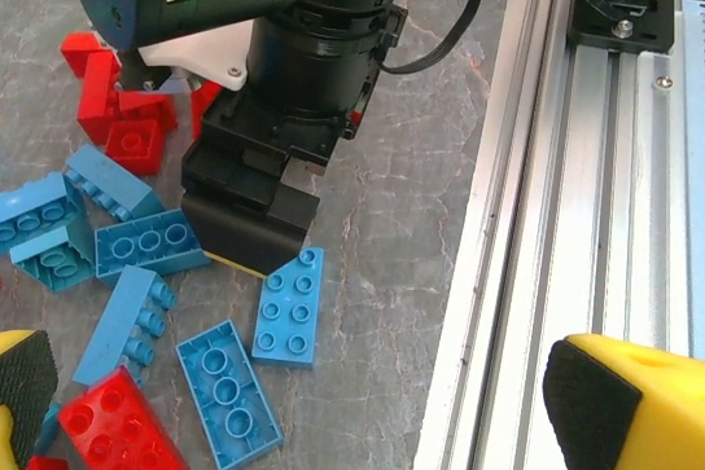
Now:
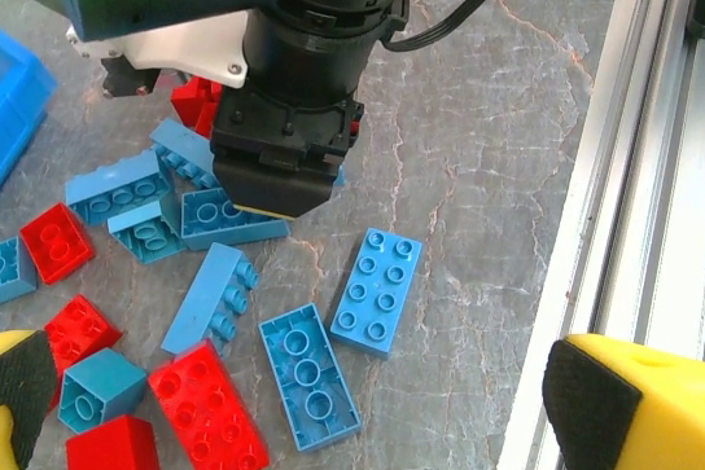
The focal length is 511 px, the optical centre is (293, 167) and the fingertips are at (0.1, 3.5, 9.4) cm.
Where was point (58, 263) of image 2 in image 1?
out of view
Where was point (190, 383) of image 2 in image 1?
[103, 415]
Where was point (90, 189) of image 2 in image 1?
out of view
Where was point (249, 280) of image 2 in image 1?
[165, 301]
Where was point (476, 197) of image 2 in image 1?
[386, 202]
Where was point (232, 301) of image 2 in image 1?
[147, 324]
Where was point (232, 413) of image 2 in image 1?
[150, 441]
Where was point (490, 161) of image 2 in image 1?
[399, 166]
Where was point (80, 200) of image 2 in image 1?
out of view
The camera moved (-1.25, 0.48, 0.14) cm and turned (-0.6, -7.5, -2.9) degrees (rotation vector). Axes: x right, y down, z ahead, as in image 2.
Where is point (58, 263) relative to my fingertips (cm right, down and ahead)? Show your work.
In image 1: out of view, so can't triangulate
Estimated depth: about 31.4 cm
Right of the camera = (x - centre x) * depth / focal length = (58 - 293) * 31.4 / 511 = -14.4 cm
Down from the camera = (y - centre y) * depth / focal length = (263 - 167) * 31.4 / 511 = 5.9 cm
From the fingertips = (right, down, depth) - fingertips = (-14.4, 5.9, 31.4) - (0.1, 3.5, 9.4) = (-14.5, 2.4, 22.0) cm
Between the fingers? no
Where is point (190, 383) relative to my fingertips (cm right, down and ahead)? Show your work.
In image 1: (103, 415)
Lens distortion: small
Without the rotation = (103, 415) rotated by (0.6, 7.5, 2.9) degrees = (165, 391)
Shift in x = 165 - 190 = -25 px
Pixels from centre = 165 - 293 = -128 px
Depth = (focal length * move right - pixels from centre * move ahead) / shift = (511 * (-1.25) - (-128) * 0.14) / (-25) = (-638.75 - (-17.92)) / (-25) = -620.83 / (-25) = 24.8 cm
Right of the camera = (x - centre x) * depth / focal length = (190 - 293) * 24.8 / 511 = -5.0 cm
Down from the camera = (y - centre y) * depth / focal length = (383 - 167) * 24.8 / 511 = 10.5 cm
From the fingertips = (right, down, depth) - fingertips = (-5.0, 10.5, 24.8) - (0.1, 3.5, 9.4) = (-5.1, 7.0, 15.4) cm
Between the fingers? no
